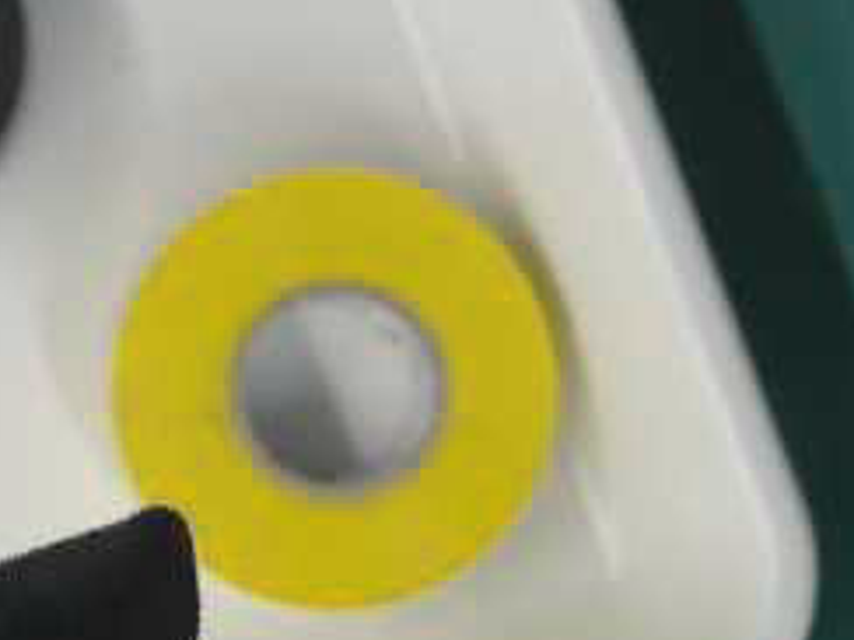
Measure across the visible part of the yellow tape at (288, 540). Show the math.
Real size ≈ 7.2 cm
Edge pixels: (182, 233), (492, 542)
Apparent size = √((492 - 182)² + (542 - 233)²) = 438 px
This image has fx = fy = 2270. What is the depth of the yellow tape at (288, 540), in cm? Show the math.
Depth = focal length × real size / apparent size = 2270 × 7.2 / 438 = 37.3 cm
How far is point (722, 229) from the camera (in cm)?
41.3
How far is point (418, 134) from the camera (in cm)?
39.7
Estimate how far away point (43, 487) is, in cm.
38.4
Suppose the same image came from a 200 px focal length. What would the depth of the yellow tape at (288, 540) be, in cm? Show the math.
Depth = focal length × real size / apparent size = 200 × 7.2 / 438 = 3.3 cm
